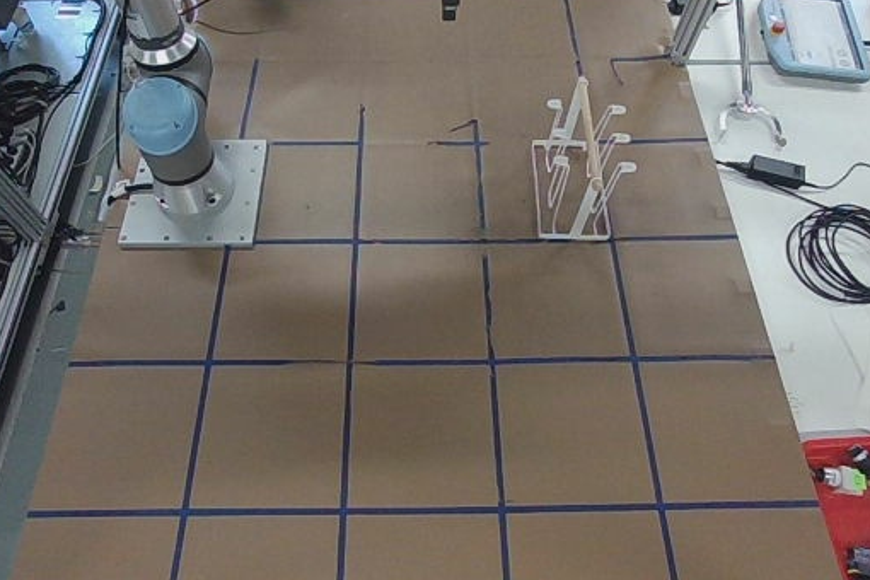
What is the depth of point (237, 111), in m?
1.342
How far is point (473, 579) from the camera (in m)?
0.897
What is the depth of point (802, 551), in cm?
91.0
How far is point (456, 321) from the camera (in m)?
1.095
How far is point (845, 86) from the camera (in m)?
1.456
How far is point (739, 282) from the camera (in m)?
1.129
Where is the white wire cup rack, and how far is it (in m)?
(577, 174), 1.237 m
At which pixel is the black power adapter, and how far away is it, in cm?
(763, 166), 132.9 cm
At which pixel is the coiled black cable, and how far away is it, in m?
(845, 251), 1.238 m
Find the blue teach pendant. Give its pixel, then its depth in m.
(807, 33), 1.515 m
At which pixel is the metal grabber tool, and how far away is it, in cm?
(748, 104), 143.2 cm
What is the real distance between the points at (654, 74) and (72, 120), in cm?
192.4
